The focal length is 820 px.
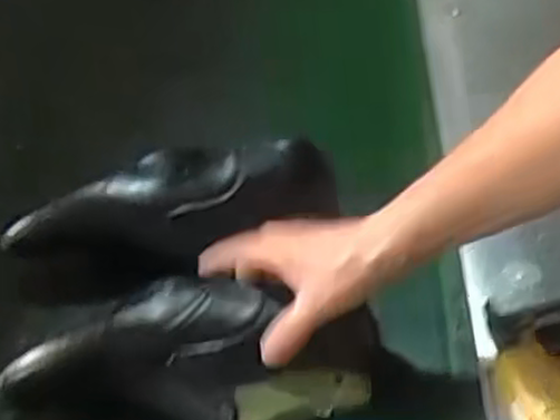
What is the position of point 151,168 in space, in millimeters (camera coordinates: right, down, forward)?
(-108, -34, 721)

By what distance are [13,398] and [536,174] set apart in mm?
426

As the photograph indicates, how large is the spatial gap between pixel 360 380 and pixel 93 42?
97.3 cm

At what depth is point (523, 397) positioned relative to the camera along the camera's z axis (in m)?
0.571

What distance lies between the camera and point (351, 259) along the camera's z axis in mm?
549

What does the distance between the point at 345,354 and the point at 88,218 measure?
242 millimetres

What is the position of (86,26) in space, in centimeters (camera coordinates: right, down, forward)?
(-31.0, -29.6, 140.9)

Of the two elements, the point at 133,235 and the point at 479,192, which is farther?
the point at 133,235

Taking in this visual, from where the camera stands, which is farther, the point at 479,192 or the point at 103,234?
the point at 103,234

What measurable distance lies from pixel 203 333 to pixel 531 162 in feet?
0.891

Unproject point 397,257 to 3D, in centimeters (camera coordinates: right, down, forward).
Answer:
(7.7, 3.2, 52.9)

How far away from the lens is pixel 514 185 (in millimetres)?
483

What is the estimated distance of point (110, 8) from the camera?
1.366m

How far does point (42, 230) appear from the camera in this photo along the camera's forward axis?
2.318 feet

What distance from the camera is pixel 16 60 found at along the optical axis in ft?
4.809

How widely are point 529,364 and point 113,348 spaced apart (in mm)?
303

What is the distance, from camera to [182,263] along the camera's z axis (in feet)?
2.373

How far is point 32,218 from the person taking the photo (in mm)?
719

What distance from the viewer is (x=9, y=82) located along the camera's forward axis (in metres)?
1.486

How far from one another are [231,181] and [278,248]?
133mm
